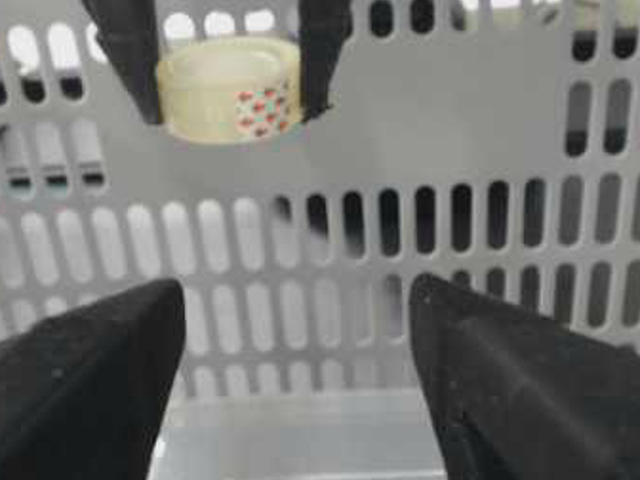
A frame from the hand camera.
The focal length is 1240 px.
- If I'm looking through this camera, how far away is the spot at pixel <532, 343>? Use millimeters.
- 118mm
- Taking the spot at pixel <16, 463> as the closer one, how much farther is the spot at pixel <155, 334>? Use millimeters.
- 48mm
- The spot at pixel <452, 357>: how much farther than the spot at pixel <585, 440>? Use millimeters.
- 42mm
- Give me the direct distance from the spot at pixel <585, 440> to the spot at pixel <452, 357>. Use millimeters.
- 42mm
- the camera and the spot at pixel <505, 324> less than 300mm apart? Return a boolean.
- true
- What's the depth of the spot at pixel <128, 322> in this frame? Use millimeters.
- 127mm
